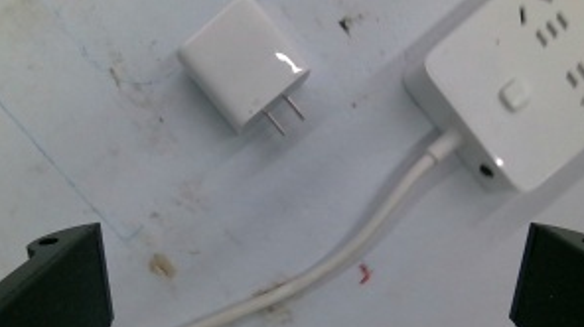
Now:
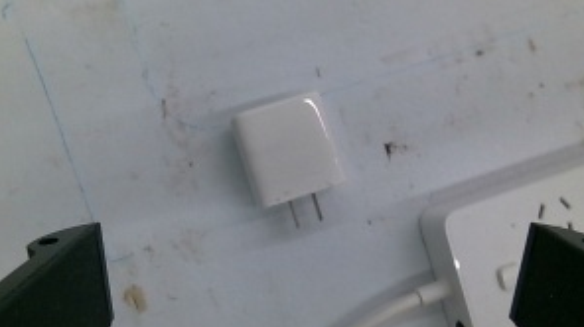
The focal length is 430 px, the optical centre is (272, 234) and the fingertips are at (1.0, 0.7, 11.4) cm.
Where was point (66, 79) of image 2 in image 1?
[15, 88]
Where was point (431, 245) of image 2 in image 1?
[423, 102]
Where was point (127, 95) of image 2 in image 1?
[76, 79]
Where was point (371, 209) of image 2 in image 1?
[351, 92]
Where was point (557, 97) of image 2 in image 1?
out of view
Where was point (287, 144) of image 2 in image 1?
[238, 54]
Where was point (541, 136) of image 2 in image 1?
out of view
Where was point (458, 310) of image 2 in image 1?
[477, 154]
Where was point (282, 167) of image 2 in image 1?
[243, 78]
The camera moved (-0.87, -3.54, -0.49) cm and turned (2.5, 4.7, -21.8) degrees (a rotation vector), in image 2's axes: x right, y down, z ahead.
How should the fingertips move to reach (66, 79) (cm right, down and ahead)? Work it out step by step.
Match in image 1: (15, 88)
Lens distortion: small
Corrected for the turn = (15, 88) rotated by (-2.5, -4.7, 21.8) degrees = (44, 8)
Disparity in y = 8 − 79 = -71 px
Pixels from centre = 8 − 234 = -226 px
Depth = (focal length × move down − pixels from centre × move ahead) ÷ disparity = (430 × (-3.54) − (-226) × (-0.49)) ÷ (-71) = (-1522.2 − 110.74) ÷ (-71) = -1632.94 ÷ (-71) = 23.0 cm
Right of the camera ≈ -11.2 cm
Down from the camera ≈ -8.4 cm
From the fingertips = (right, down, depth) − fingertips = (-11.2, -8.4, 23.0) − (1.0, 0.7, 11.4) = (-12.2, -9.1, 11.6) cm
Between the fingers? no
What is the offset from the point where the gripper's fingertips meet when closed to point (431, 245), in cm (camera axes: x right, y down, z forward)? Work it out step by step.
Match in image 1: (423, 102)
Lens distortion: small
Corrected for the turn = (423, 102) rotated by (-2.5, -4.7, 21.8) degrees = (417, 182)
Disparity in y = 182 − 245 = -63 px
Pixels from centre = 182 − 234 = -52 px
Depth = (focal length × move down − pixels from centre × move ahead) ÷ disparity = (430 × (-3.54) − (-52) × (-0.49)) ÷ (-63) = (-1522.2 − 25.48) ÷ (-63) = -1547.68 ÷ (-63) = 24.6 cm
Right of the camera = (x − centre x) × depth ÷ focal length = (431 − 272) × 24.6 ÷ 430 = 9.1 cm
Down from the camera = (y − centre y) × depth ÷ focal length = (245 − 234) × 24.6 ÷ 430 = 0.6 cm
From the fingertips = (right, down, depth) − fingertips = (9.1, 0.6, 24.6) − (1.0, 0.7, 11.4) = (8.1, -0.1, 13.2) cm
Between the fingers? no
